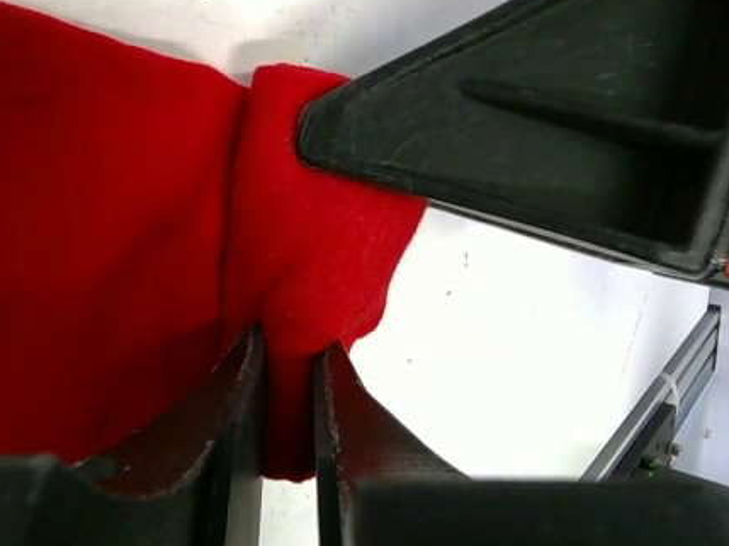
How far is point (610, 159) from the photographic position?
0.13m

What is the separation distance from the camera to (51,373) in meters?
0.12

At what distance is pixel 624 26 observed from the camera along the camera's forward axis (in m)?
0.13

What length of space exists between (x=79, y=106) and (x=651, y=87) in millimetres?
109

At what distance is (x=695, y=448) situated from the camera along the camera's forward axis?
0.73m

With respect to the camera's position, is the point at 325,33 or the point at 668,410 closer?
the point at 325,33

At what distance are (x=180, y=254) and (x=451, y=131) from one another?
0.205 ft

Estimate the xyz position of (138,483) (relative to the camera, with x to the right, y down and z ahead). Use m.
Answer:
(-0.024, 0.022, 0.068)

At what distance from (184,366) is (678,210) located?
105 millimetres

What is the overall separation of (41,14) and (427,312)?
16.2cm

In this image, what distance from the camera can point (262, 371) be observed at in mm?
122

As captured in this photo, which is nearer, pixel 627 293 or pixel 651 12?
pixel 651 12

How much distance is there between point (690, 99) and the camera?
13.2cm

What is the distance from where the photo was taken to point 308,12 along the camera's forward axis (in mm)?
168

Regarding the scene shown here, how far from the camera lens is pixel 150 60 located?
0.13m

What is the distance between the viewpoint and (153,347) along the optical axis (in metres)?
0.14

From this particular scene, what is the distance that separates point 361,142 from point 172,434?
2.87 inches

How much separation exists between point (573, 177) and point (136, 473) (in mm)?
100

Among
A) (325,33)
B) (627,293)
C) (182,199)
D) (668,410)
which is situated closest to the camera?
(182,199)

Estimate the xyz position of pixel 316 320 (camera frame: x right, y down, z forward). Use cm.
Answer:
(-1.0, 1.0, 13.9)

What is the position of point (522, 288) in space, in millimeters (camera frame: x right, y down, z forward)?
(70, 7, 302)

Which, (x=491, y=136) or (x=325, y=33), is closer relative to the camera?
(x=491, y=136)

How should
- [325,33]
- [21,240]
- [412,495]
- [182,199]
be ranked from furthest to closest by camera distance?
1. [325,33]
2. [182,199]
3. [21,240]
4. [412,495]
